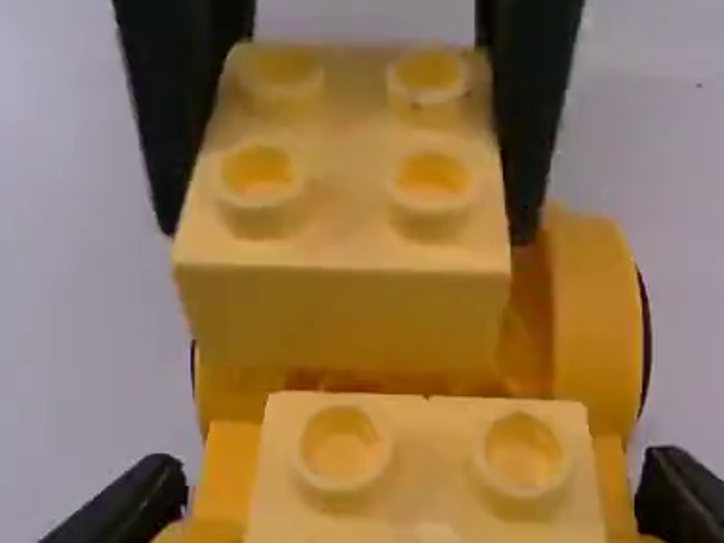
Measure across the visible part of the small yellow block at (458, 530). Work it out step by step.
Actual size ≈ 3.0 cm
Edges: (248, 530), (603, 530)
Size in pixels = 603 - 248 = 355 px
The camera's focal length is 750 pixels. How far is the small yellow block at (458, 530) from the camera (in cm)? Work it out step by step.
Distance from the camera = focal length × actual size / size in pixels = 750 × 3.0 / 355 = 6.3 cm
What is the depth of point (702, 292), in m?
0.136
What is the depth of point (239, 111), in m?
0.086
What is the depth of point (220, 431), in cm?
8.6
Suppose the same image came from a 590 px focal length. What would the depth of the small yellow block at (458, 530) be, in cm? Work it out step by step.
Distance from the camera = focal length × actual size / size in pixels = 590 × 3.0 / 355 = 5.0 cm
